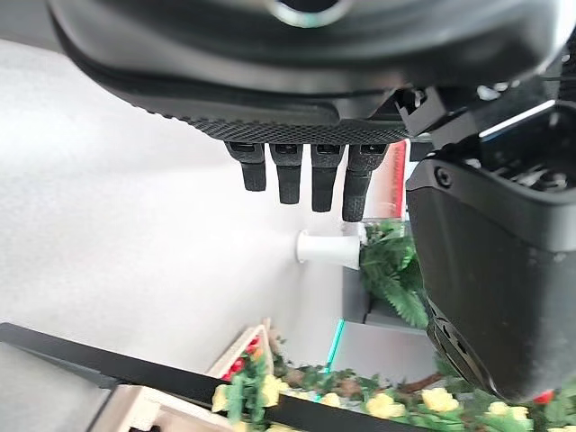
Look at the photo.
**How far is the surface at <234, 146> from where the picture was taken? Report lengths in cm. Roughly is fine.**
13 cm

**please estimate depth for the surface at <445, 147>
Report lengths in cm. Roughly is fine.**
6 cm

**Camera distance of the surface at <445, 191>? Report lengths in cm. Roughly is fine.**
6 cm

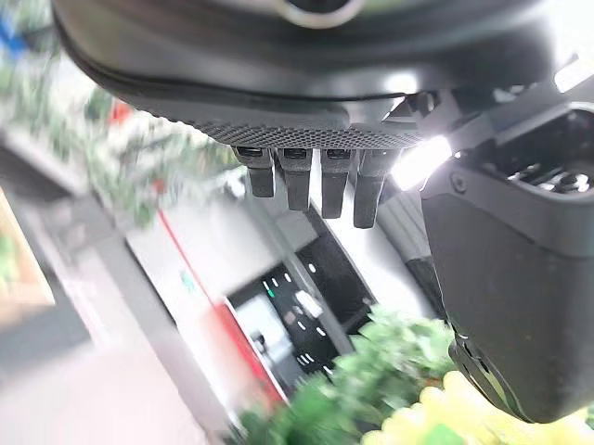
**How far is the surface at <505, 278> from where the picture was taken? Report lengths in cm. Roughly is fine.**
6 cm

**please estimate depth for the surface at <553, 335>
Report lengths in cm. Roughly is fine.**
6 cm

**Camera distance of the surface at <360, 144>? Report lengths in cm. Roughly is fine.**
10 cm

